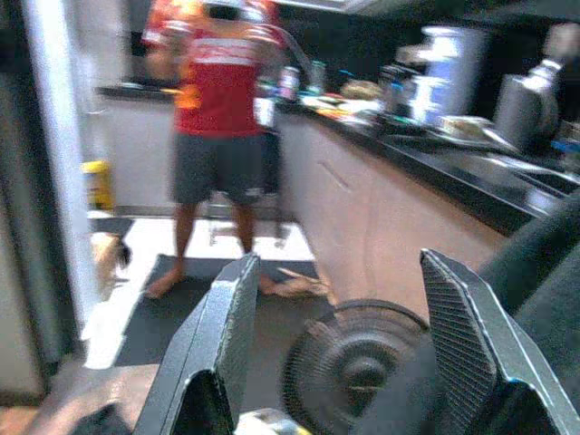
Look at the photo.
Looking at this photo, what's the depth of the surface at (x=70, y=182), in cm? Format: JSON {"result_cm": 105.0}
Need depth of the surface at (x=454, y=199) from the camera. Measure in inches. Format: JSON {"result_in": 34.0}
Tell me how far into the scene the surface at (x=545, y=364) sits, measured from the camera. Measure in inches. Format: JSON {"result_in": 2.7}
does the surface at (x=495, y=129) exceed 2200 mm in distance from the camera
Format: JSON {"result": false}
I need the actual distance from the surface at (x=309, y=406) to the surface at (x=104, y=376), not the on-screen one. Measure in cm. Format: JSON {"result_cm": 72.6}
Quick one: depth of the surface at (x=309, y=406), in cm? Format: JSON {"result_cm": 71.9}
